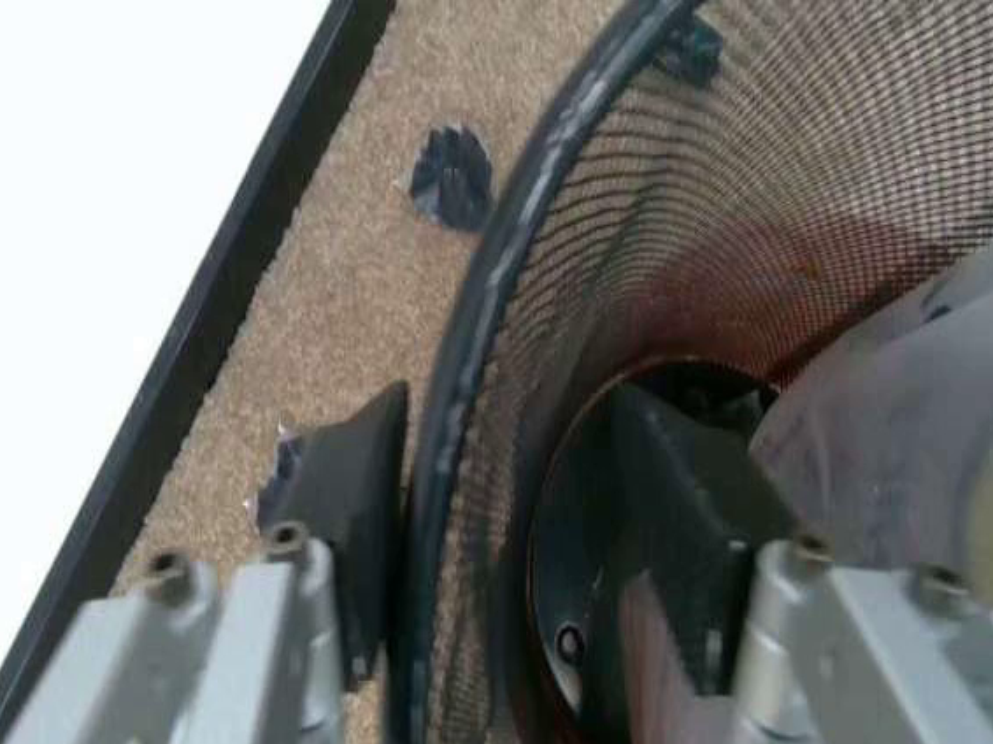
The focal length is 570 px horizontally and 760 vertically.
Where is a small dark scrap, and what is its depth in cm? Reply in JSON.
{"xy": [453, 174], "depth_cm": 37.2}
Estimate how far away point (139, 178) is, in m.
0.259
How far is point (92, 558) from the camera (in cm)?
32.7
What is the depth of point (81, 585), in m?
0.327
